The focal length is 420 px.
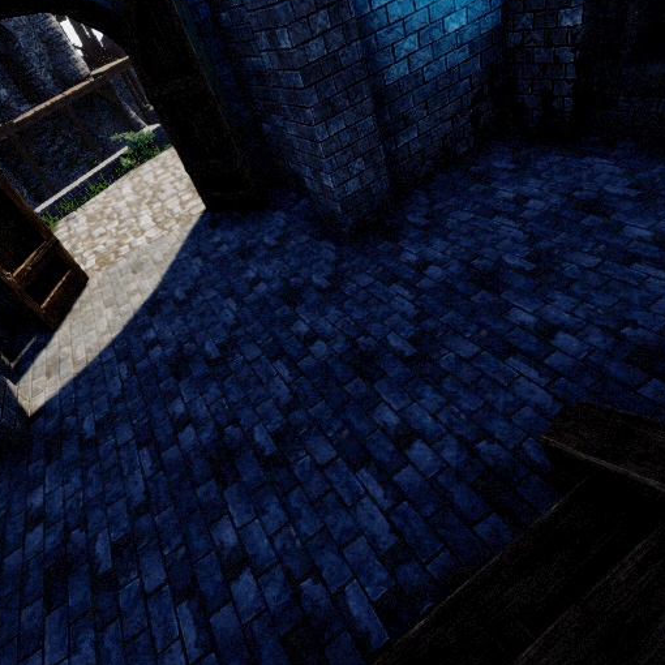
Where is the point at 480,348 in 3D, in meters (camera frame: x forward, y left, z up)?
(3.65, -1.24, -0.13)

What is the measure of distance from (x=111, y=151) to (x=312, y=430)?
1163 inches

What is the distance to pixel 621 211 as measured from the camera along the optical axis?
4.37 meters

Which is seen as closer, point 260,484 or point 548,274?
point 260,484

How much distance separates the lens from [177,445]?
3804mm

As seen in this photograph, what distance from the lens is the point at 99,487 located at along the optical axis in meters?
3.71

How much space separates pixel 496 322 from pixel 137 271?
5.48 meters

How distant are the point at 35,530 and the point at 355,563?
2880 mm

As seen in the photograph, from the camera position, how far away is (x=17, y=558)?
3.41 meters

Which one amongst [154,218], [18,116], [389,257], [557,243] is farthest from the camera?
[18,116]

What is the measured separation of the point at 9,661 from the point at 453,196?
6.15 metres

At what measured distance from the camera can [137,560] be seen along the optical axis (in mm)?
3131

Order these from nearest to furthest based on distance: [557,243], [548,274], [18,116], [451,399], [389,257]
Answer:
[451,399] → [548,274] → [557,243] → [389,257] → [18,116]

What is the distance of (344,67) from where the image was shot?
4.27 meters

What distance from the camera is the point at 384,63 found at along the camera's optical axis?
4.79 metres

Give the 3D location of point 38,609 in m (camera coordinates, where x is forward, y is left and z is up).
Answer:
(3.06, 2.20, -2.07)

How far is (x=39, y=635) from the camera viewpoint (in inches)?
115

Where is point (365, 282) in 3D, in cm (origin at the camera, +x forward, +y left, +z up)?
(472, -36, 57)

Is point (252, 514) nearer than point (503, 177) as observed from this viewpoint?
Yes

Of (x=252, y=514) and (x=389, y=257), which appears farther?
(x=389, y=257)

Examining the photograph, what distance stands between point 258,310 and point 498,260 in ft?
8.77

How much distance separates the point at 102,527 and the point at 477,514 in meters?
2.93

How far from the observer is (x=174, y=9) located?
4.82m
